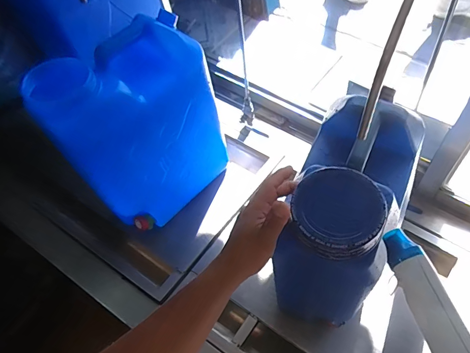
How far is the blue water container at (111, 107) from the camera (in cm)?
78.8
